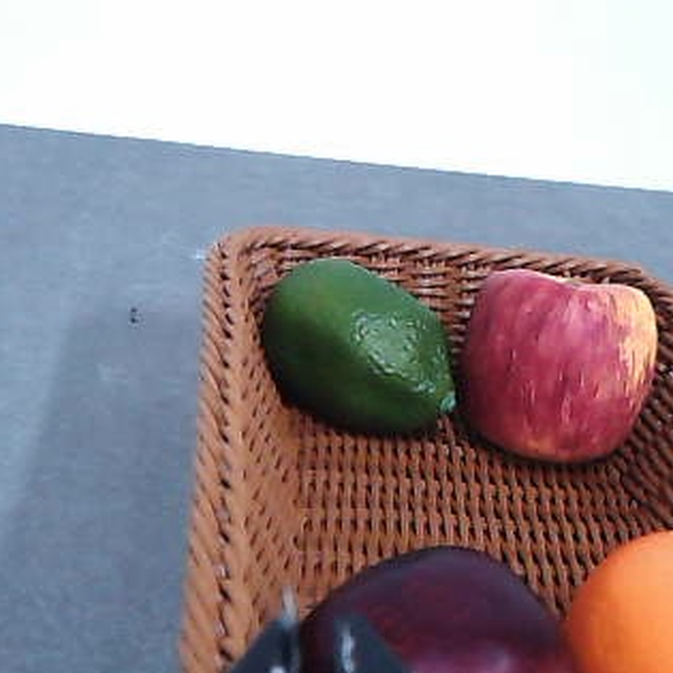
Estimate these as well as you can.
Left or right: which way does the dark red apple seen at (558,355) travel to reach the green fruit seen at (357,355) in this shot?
Left
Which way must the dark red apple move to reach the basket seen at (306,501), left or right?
Left
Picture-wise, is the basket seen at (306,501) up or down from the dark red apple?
Down
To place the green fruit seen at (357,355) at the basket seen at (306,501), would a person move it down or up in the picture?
Down
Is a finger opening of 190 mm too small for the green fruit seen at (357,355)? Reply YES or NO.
NO
